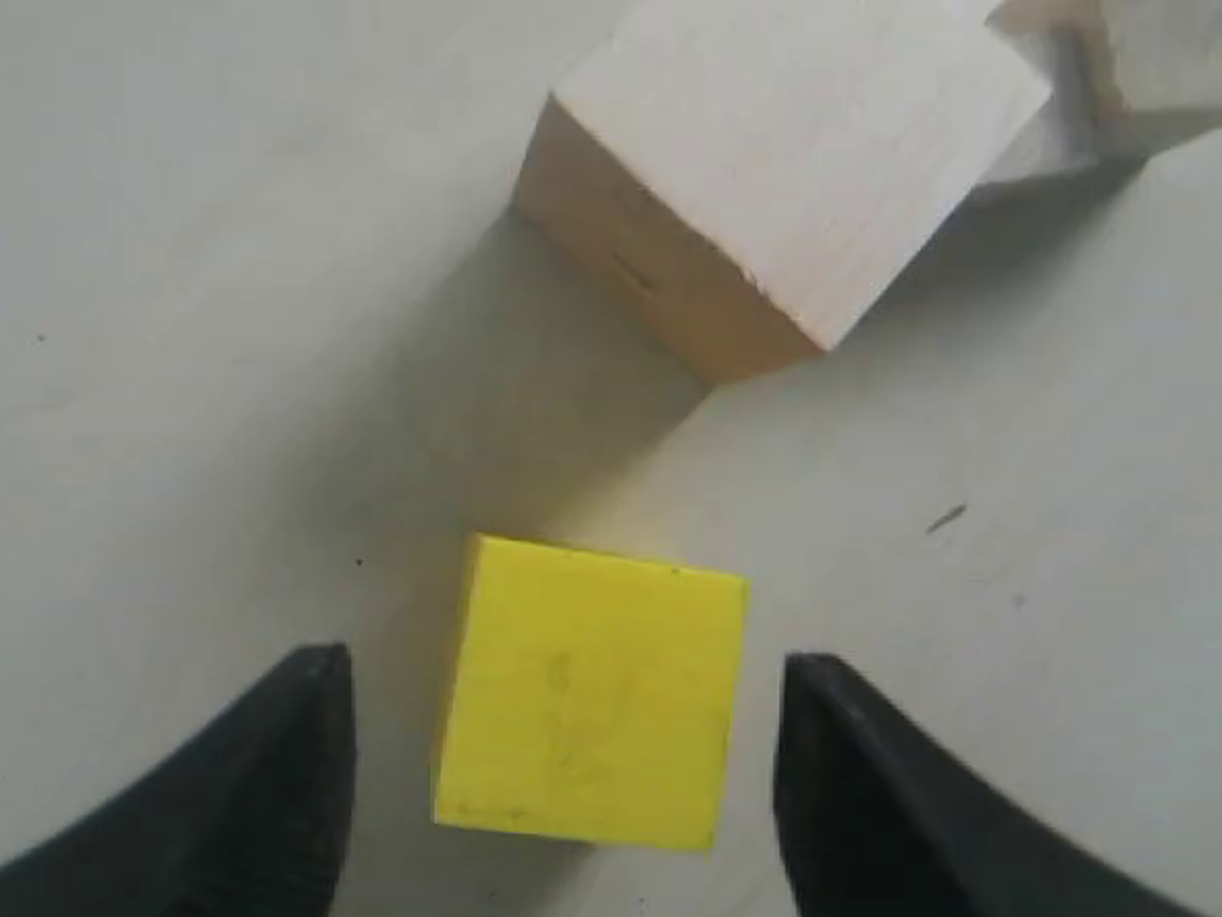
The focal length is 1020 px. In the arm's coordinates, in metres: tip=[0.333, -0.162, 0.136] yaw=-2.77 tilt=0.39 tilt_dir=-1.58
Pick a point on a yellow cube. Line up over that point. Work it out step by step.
Yellow cube: pixel (593, 693)
Spot straight below the gripper: (509, 611)
Gap right in the image ≈ 0.017 m
Gap up in the image ≈ -0.016 m
Image right, in the arm's axes = (cos(yaw), sin(yaw)) = (cos(-2.77), sin(-2.77)) = (-0.932, -0.363)
Image up, in the arm's axes = (-sin(yaw), cos(yaw)) = (0.363, -0.932)
Move = gap right * image right + gap up * image up = 0.017 * (-0.932, -0.363) + (-0.016) * (0.363, -0.932) = (-0.022, 0.009) m
Target = tip + move = (0.333, -0.162) + (-0.022, 0.009) = (0.311, -0.153) m
Length of the move = sqrt((-0.022)^2 + 0.009^2) = 0.024 m
Lined up to begin with (within 0.02 m)? 0.024 >= 0.02, so no
